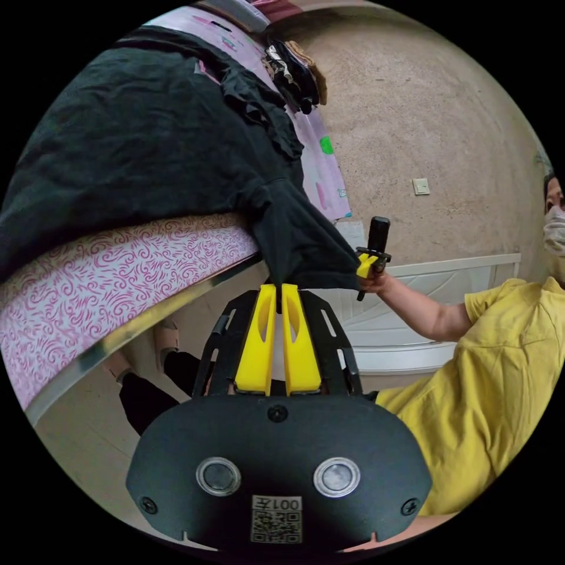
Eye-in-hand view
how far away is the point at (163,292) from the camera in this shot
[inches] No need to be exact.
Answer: around 5 in
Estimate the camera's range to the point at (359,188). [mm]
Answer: around 864 mm
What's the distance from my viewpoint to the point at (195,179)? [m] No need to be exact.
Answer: around 0.15 m
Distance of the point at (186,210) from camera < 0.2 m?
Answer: yes
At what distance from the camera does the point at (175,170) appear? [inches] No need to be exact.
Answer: around 5 in
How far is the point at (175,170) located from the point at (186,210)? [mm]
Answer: around 49 mm
